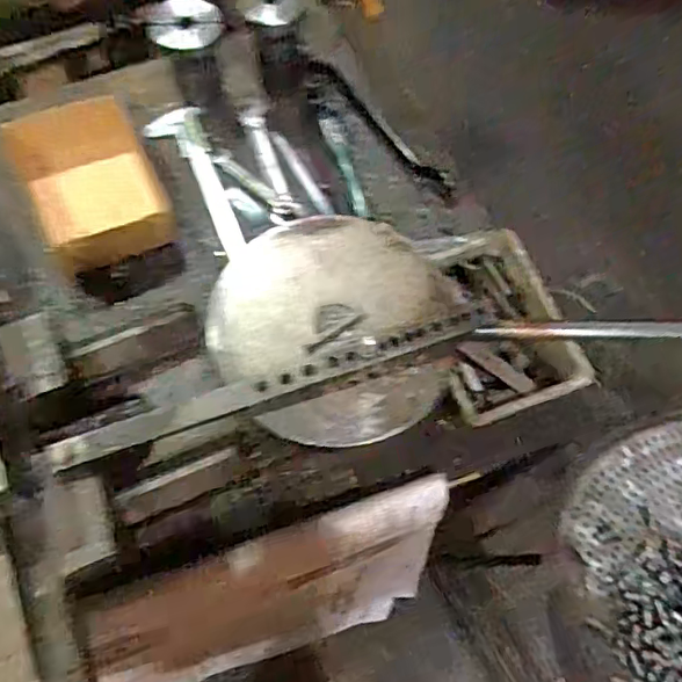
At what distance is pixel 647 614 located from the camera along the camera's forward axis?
2.141ft

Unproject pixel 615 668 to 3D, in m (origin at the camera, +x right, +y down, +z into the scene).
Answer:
(0.264, 0.315, 0.636)

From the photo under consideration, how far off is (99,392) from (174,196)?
0.926ft

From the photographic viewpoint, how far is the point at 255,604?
0.583 metres

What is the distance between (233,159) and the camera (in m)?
0.724

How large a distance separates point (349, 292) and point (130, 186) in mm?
320

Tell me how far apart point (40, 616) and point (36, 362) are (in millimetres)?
177

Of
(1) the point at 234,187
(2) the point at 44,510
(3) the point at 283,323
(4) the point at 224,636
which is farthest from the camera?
(1) the point at 234,187

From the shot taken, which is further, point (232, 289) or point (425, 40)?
point (425, 40)

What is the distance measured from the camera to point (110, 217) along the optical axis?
69.0 centimetres

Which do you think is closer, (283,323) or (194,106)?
(283,323)

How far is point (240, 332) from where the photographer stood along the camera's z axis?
499 mm

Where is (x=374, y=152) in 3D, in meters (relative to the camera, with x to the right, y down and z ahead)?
(0.037, -0.210, 0.737)

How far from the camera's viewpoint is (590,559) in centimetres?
67.7

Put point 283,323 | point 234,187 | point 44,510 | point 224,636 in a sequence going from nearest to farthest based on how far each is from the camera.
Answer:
point 44,510 → point 283,323 → point 224,636 → point 234,187

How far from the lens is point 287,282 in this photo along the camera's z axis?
0.519 meters

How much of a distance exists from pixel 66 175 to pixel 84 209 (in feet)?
0.162

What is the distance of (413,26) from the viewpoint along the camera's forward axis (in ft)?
2.338

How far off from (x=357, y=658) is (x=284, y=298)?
0.939 metres

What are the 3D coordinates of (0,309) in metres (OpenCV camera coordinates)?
(-0.260, -0.024, 0.505)

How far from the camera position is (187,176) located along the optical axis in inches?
28.25

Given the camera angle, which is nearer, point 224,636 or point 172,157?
point 224,636

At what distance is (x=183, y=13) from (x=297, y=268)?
0.338 meters
